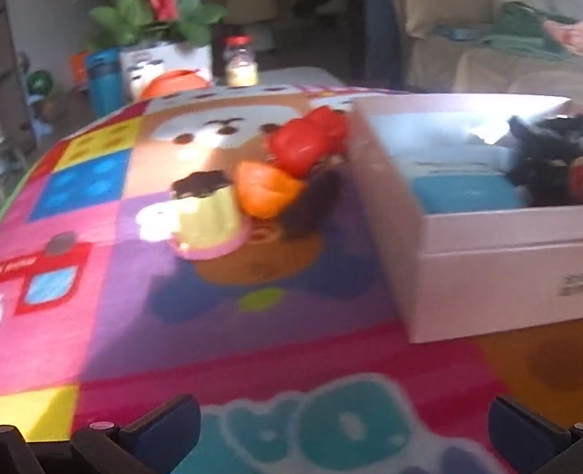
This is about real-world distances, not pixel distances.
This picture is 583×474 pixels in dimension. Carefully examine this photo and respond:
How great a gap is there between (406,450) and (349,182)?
0.730ft

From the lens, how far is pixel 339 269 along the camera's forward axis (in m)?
0.26

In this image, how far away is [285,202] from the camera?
1.031 ft

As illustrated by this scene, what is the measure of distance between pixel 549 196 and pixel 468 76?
1315mm

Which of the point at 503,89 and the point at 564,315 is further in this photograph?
the point at 503,89

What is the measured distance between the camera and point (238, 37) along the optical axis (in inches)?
45.39

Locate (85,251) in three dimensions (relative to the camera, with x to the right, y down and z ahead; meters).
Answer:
(-0.150, 0.007, 0.313)

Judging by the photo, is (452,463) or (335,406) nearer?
(452,463)

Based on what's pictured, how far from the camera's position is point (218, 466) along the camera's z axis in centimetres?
16.2

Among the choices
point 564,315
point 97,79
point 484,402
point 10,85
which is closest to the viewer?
point 484,402

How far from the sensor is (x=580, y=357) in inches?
7.18

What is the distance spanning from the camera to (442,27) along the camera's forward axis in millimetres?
1712

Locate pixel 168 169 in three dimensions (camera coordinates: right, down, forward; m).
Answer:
(-0.109, -0.060, 0.397)

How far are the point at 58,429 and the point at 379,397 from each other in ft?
0.48

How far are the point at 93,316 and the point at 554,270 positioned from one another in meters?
0.25

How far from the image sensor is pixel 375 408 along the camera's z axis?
17.9cm

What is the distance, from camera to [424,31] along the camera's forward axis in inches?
69.74

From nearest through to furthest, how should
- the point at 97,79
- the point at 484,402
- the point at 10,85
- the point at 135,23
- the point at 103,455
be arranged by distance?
the point at 103,455, the point at 484,402, the point at 97,79, the point at 135,23, the point at 10,85

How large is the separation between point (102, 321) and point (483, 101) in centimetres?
31.1

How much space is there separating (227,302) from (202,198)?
6.7cm

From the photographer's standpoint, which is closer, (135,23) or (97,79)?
(97,79)

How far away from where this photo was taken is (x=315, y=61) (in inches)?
129.79

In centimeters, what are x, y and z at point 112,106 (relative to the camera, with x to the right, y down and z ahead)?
(-30.9, -22.6, 73.0)
